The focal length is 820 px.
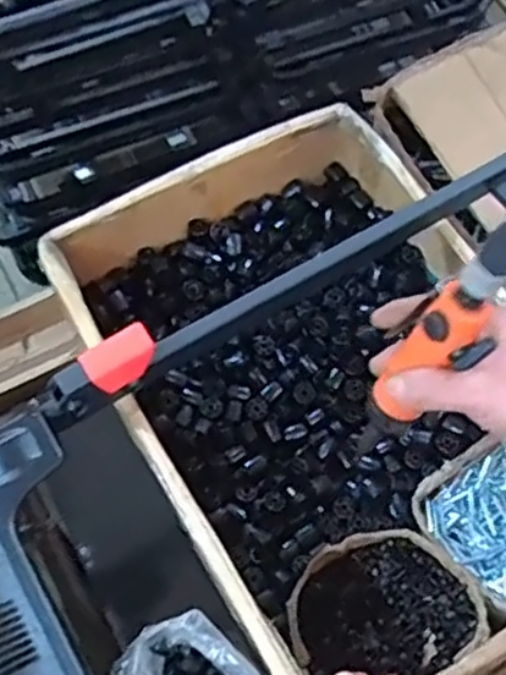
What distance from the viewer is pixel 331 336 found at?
82.4 cm

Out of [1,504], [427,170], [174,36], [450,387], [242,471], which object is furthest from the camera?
[174,36]

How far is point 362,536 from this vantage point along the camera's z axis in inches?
28.74

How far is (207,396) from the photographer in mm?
819

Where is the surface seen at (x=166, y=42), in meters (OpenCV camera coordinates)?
(-0.146, -0.511, 1.462)

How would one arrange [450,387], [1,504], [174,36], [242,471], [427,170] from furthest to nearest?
1. [174,36]
2. [427,170]
3. [242,471]
4. [1,504]
5. [450,387]

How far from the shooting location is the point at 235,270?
85.8 centimetres

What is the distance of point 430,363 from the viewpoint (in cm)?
54.5

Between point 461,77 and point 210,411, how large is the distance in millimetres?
468

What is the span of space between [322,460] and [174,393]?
0.160 metres

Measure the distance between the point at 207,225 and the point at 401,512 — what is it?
358mm

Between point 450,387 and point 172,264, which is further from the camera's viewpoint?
point 172,264

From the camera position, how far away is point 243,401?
0.821m

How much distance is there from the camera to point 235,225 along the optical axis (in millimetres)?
880

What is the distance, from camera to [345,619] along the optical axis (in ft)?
2.344

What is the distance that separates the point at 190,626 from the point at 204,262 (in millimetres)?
386

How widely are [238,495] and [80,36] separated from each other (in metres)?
0.860

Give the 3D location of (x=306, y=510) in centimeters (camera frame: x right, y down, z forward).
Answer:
(5.2, 16.6, 77.7)

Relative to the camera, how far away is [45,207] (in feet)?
5.178

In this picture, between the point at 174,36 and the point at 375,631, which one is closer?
the point at 375,631

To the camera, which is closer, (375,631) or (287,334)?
(375,631)

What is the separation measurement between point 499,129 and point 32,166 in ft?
2.933

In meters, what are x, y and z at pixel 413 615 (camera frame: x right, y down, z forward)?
(0.143, 0.247, 0.706)
